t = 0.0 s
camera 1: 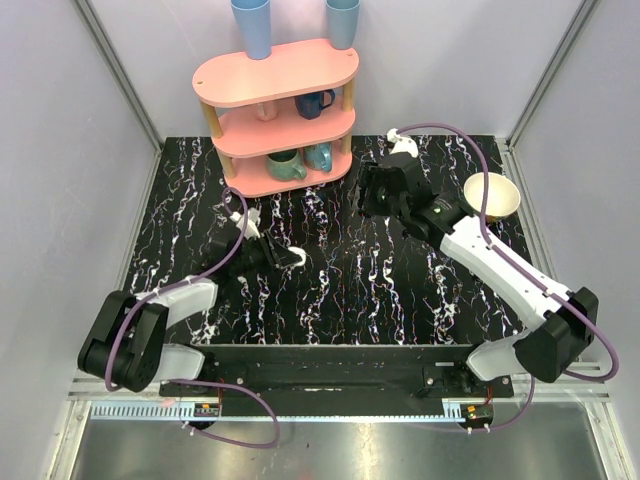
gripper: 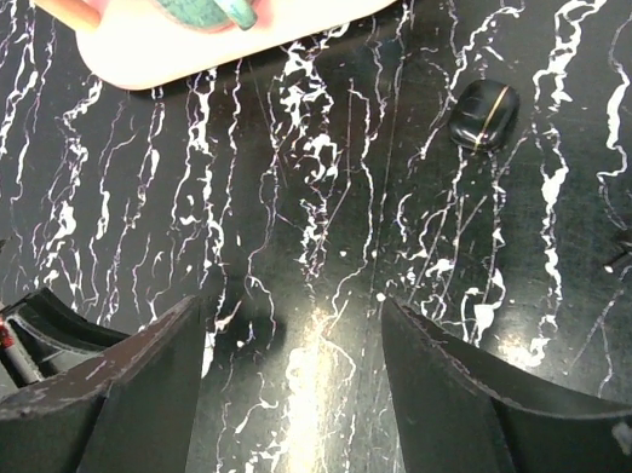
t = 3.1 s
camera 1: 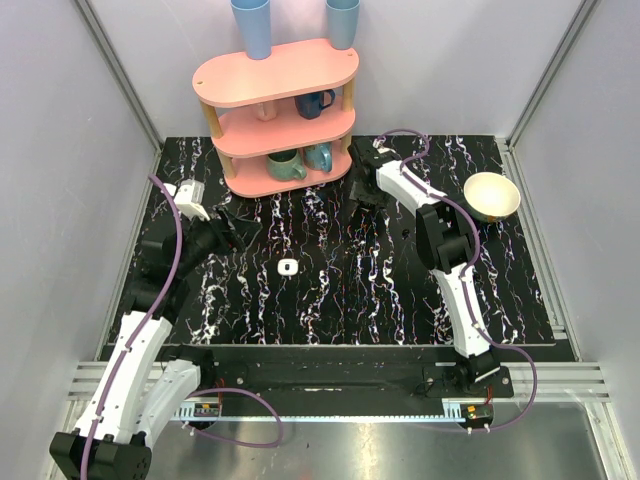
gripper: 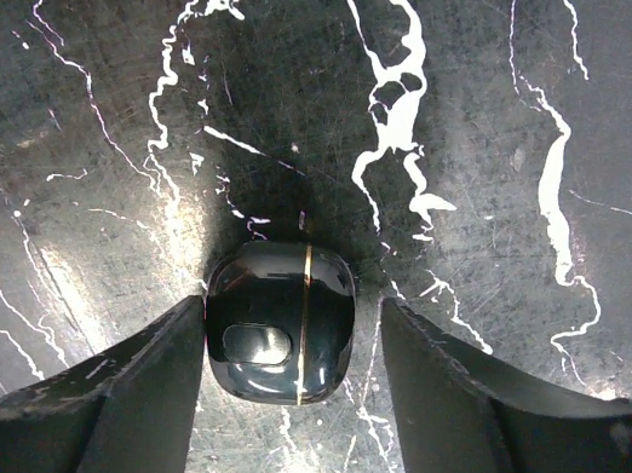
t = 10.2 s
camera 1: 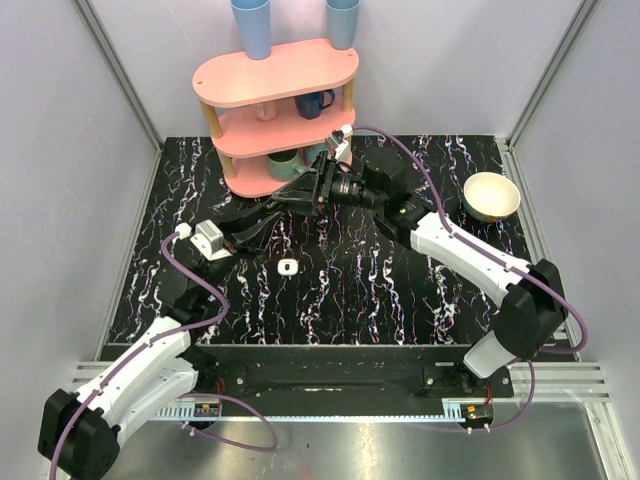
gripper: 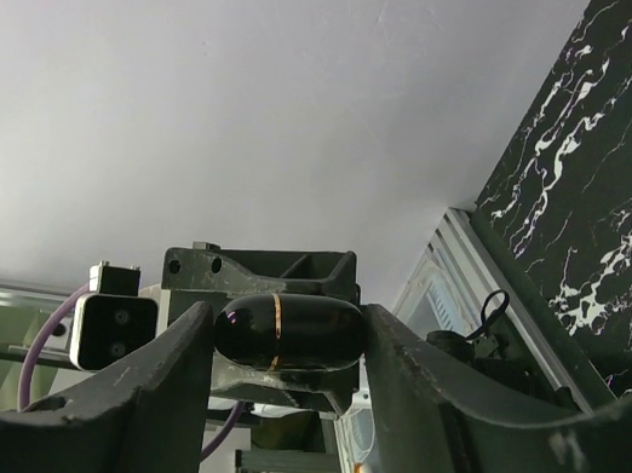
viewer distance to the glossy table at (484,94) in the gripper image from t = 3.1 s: 13.5 centimetres.
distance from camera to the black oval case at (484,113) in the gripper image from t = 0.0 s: 36.3 centimetres.
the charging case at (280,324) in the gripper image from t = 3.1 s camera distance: 13.3 centimetres.
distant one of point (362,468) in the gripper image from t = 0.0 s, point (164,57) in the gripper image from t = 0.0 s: Point (164,57) in the gripper image from t = 0.0 s.
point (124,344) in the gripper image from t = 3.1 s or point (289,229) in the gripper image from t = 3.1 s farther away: Point (289,229) in the gripper image from t = 3.1 s.
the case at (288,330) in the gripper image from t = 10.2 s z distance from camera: 12.8 centimetres.
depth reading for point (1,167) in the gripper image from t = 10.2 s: 63.8 centimetres.
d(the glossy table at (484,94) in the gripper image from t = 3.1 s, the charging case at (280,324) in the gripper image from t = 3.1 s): 8.6 centimetres.
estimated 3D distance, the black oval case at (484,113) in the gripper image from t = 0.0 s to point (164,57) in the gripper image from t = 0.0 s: 30.8 centimetres.
